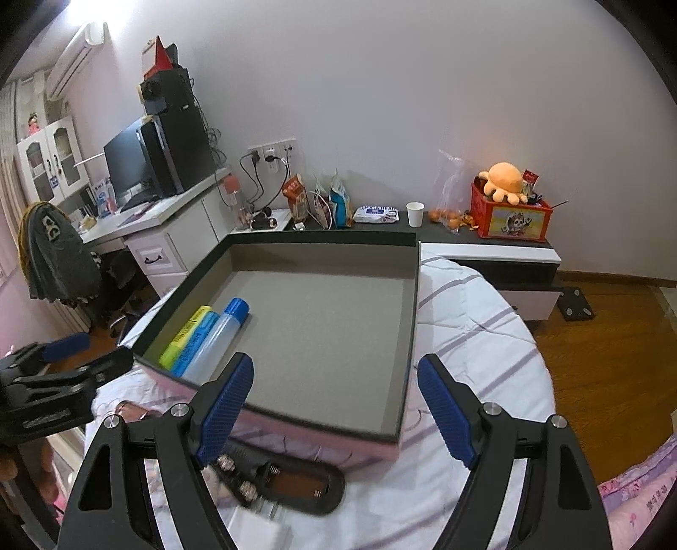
> Which of pixel (221, 397) and the black battery case at (296, 487) is the camera farther from?
(A) the black battery case at (296, 487)
(B) pixel (221, 397)
(A)
> Which object, pixel (182, 130) or pixel (365, 340), has more distance to the camera?
(A) pixel (182, 130)
(B) pixel (365, 340)
(A)
> Check if pixel (357, 333) is closer to camera than pixel (190, 145).
(A) Yes
(B) No
(A)
> ok so pixel (391, 273) and pixel (523, 260), which one is further away from the camera in this shot
(A) pixel (391, 273)
(B) pixel (523, 260)
(B)
